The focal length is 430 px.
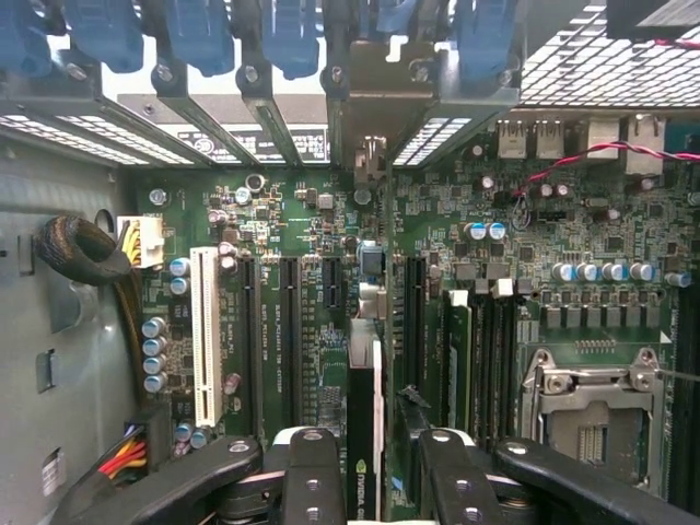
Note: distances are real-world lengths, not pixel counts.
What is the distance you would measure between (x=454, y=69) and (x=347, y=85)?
1.01 inches

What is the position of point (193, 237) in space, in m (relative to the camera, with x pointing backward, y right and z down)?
(-0.212, -0.077, -0.015)

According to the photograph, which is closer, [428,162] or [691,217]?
[428,162]

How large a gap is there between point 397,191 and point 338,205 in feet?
0.10

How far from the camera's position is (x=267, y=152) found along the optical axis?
0.18m

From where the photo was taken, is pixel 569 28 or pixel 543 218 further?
pixel 543 218

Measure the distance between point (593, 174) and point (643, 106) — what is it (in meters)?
0.04

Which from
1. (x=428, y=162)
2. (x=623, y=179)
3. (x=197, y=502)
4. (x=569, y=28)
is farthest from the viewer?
(x=623, y=179)

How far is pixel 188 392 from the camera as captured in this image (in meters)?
0.22

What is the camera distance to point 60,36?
0.10 meters

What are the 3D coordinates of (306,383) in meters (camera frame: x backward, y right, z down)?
(-0.219, -0.022, 0.059)

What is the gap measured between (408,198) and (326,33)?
0.405ft

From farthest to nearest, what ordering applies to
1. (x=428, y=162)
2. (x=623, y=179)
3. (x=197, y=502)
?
(x=623, y=179) > (x=428, y=162) > (x=197, y=502)

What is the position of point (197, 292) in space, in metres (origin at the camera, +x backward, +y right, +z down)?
(-0.202, -0.071, 0.012)

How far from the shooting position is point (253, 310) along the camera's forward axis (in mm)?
210

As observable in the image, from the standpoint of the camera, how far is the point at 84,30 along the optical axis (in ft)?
0.29

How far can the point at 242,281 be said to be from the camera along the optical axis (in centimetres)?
20.9

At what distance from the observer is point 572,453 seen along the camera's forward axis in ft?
0.73

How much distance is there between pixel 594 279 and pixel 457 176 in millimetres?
88

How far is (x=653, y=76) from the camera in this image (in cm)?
14.2

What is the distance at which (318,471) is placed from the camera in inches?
3.54

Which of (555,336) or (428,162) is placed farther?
(555,336)

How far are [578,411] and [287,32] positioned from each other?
8.84 inches
